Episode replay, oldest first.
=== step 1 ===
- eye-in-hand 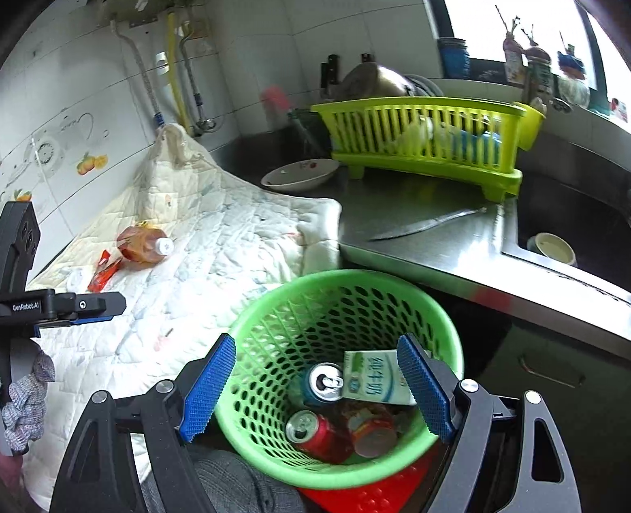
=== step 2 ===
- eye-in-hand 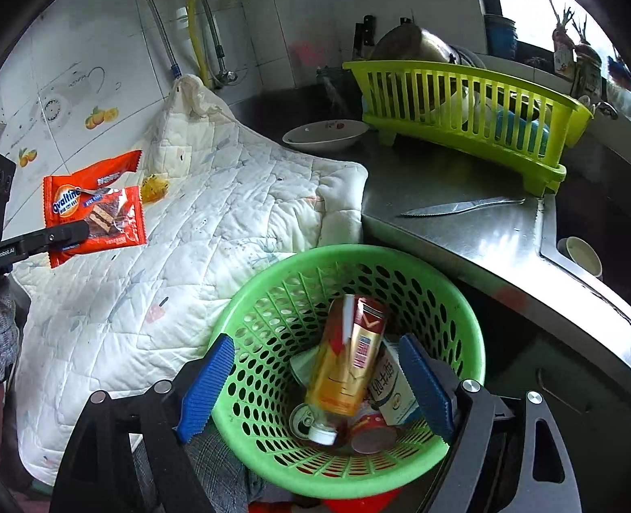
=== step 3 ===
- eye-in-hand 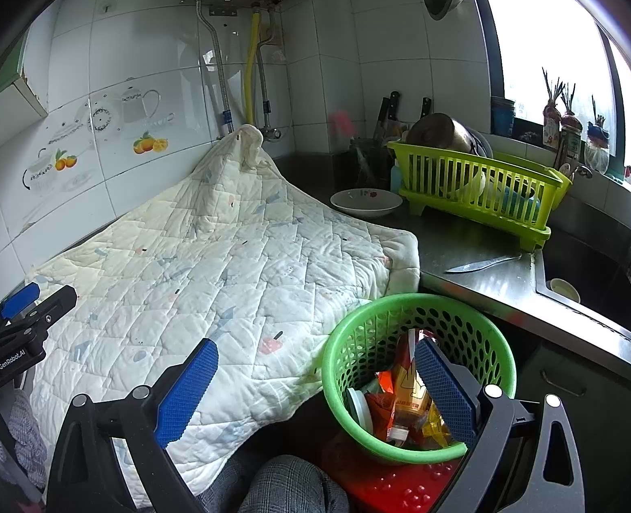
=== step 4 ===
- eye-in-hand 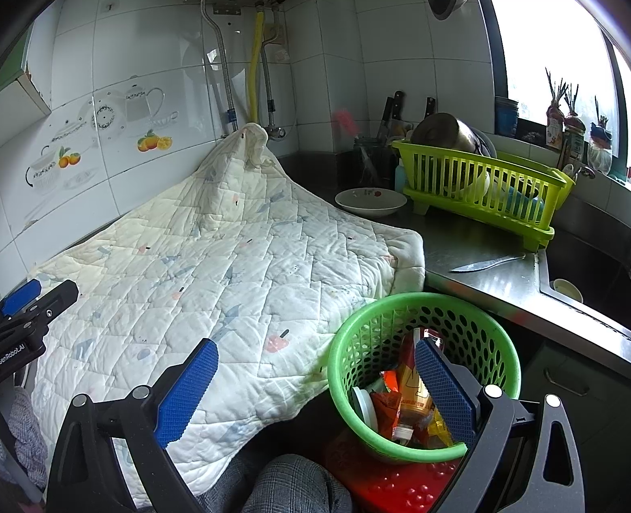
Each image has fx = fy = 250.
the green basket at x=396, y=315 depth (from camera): 392 millimetres
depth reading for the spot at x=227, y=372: 247 millimetres
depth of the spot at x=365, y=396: 313 millimetres
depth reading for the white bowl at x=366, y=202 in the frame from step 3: 664 millimetres
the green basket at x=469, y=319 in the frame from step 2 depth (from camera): 201 millimetres
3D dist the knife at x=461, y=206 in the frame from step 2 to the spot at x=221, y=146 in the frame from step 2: 517 millimetres
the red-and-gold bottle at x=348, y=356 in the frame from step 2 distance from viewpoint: 262 millimetres
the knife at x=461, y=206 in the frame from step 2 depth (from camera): 279 millimetres
